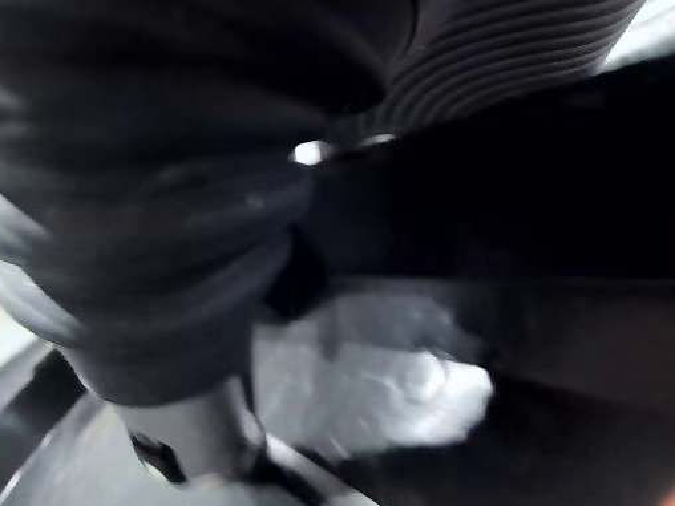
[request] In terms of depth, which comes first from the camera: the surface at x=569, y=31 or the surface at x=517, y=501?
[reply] Pretty sure it's the surface at x=517, y=501.
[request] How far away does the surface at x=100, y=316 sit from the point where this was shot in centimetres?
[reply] Approximately 7.0 cm.
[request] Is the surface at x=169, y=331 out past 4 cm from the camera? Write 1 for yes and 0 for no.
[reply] 1
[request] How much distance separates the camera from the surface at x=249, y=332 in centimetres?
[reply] Looks like 8.7 cm.
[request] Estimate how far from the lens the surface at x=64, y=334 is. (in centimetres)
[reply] It's 7.0 cm away.
